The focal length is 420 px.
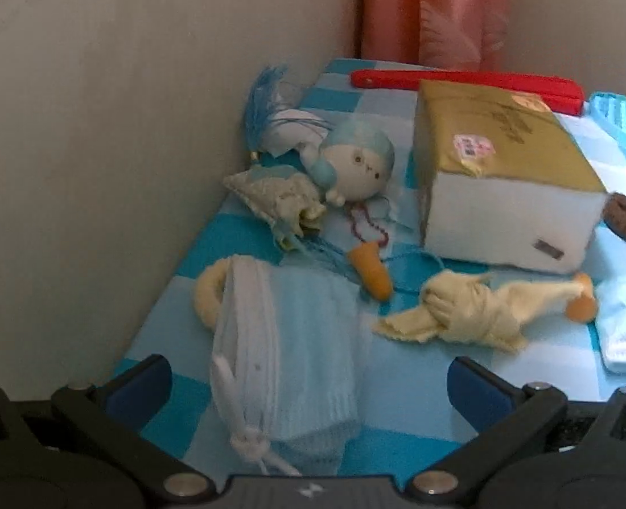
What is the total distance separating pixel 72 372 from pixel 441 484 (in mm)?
150

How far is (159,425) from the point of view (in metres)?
0.152

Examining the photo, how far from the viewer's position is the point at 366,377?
17.2 centimetres

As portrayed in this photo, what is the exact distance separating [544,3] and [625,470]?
1220 mm

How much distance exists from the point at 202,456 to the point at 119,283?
0.085 metres

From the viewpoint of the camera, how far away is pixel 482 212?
0.197 metres

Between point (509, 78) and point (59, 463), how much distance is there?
20.23 inches

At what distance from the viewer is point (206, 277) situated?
0.654 feet

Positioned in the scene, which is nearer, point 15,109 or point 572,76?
point 15,109

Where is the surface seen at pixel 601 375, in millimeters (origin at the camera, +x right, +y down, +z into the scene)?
(139, 58, 163)

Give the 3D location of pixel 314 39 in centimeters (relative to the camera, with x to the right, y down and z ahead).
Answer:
(0.2, -22.9, 41.1)

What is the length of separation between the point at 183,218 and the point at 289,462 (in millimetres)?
147

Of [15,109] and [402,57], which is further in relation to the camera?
[402,57]

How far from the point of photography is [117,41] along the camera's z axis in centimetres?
14.1

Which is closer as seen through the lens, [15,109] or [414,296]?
[15,109]

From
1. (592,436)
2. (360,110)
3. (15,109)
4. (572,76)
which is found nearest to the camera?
(592,436)

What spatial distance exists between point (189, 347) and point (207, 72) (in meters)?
0.148

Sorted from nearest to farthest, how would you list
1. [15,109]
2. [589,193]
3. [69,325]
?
[15,109] < [69,325] < [589,193]

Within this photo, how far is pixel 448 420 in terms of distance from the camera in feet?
0.508

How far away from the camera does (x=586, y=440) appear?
2.50 inches

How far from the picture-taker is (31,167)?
0.115 m

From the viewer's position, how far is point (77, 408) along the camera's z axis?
3.16 inches

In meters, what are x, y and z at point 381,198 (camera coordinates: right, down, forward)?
(0.044, -0.036, 0.267)
